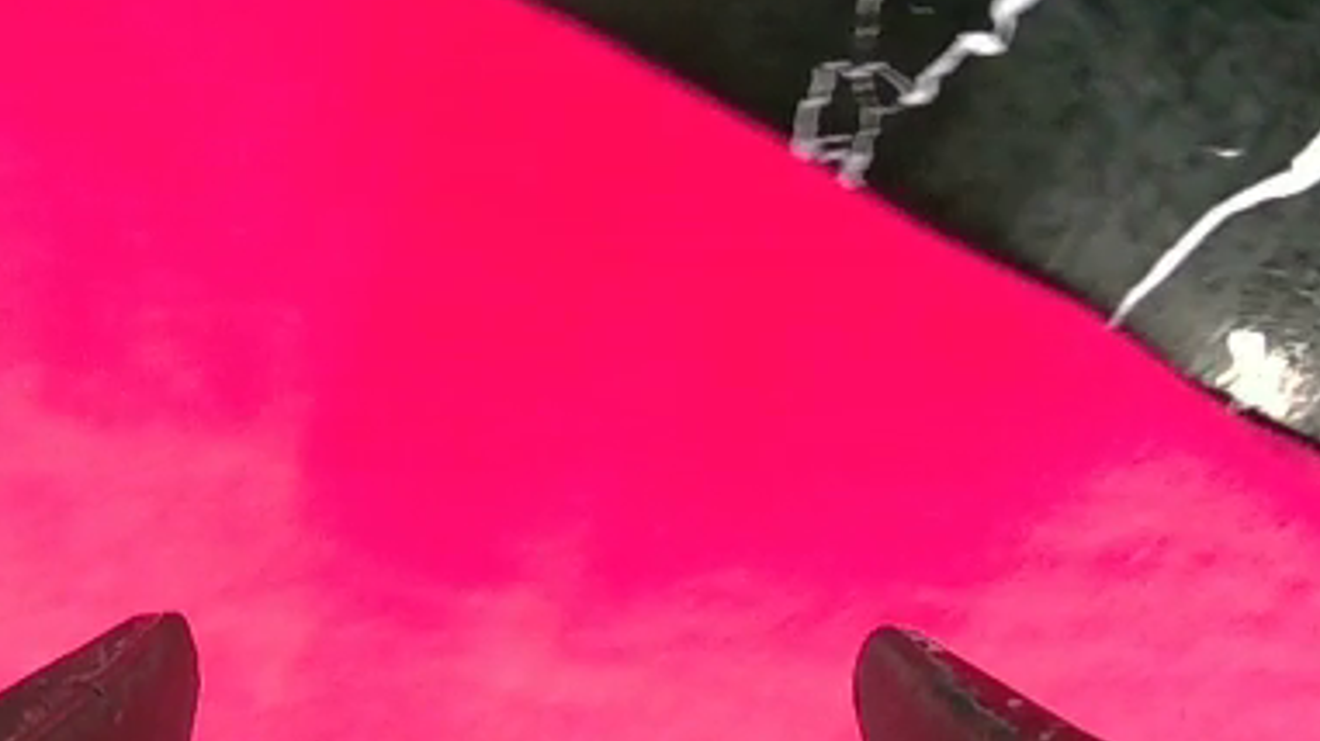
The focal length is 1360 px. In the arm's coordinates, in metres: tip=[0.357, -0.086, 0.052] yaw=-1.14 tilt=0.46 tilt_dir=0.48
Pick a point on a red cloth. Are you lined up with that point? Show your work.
Red cloth: pixel (39, 237)
Going straight down, the gripper lands at: (535, 514)
Offset right in the image ~ -0.063 m
Offset up in the image ~ 0.037 m
Image right, in the arm's axes = (cos(yaw), sin(yaw)) = (cos(-1.14), sin(-1.14)) = (0.418, -0.909)
Image up, in the arm's axes = (-sin(yaw), cos(yaw)) = (0.909, 0.418)
Move = offset right * image right + offset up * image up = -0.063 * (0.418, -0.909) + 0.037 * (0.909, 0.418) = (0.007, 0.073) m
New position = tip + move = (0.357, -0.086) + (0.007, 0.073) = (0.364, -0.013) m
Distance to move = sqrt(0.007**2 + 0.073**2) = 0.073 m
Lined up (within 0.02 m)? 0.073 >= 0.02, so no
